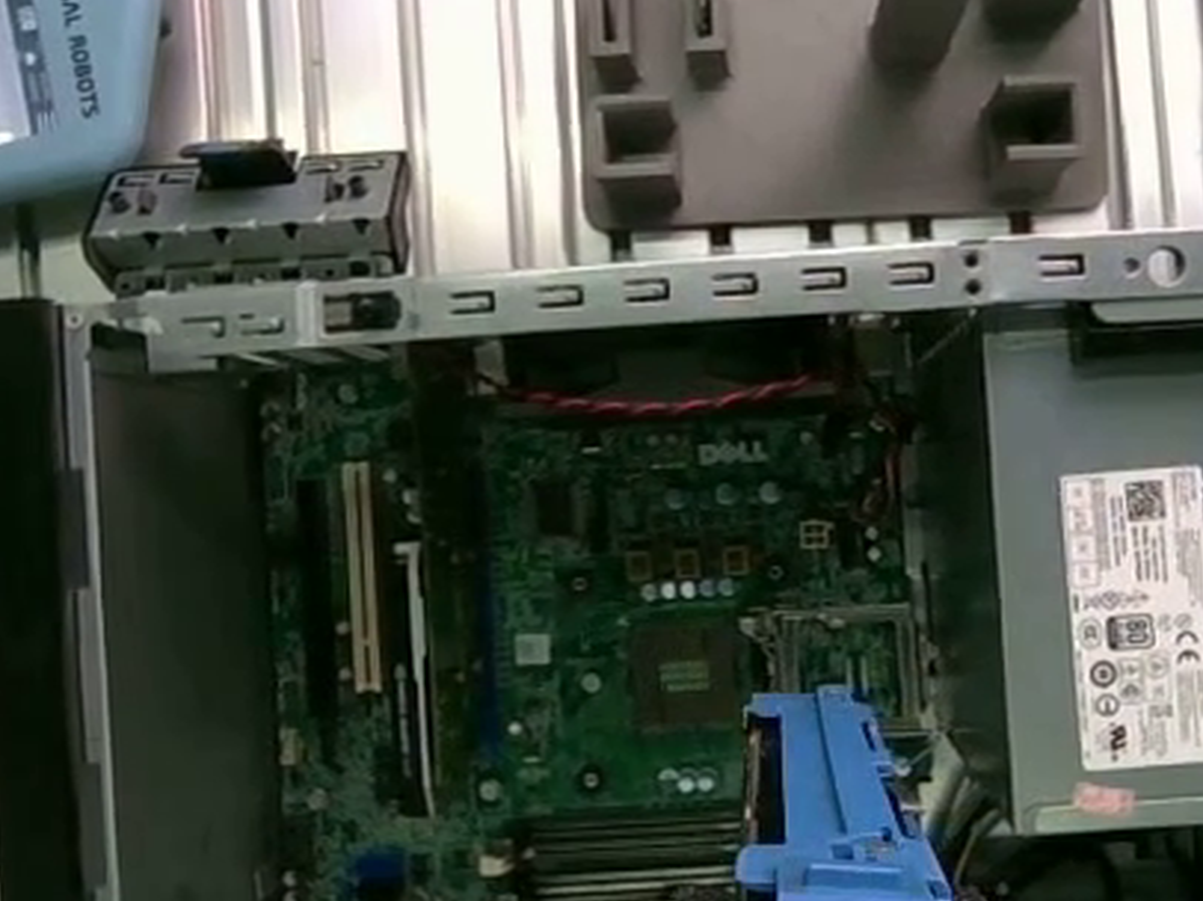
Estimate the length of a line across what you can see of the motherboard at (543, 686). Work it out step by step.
True size ~ 24.3 cm
Opposite edges: (281, 697), (923, 672)
Size in the image = sqrt((923 - 281)**2 + (697 - 672)**2) = 642 px
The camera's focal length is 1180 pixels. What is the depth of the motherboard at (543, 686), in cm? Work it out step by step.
Distance = focal length * true size / size in the image = 1180 * 24.3 / 642 = 44.7 cm
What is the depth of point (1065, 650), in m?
0.306
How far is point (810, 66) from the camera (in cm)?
45.9
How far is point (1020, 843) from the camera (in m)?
0.445
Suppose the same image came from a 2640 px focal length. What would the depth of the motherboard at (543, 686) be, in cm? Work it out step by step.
Distance = focal length * true size / size in the image = 2640 * 24.3 / 642 = 99.9 cm
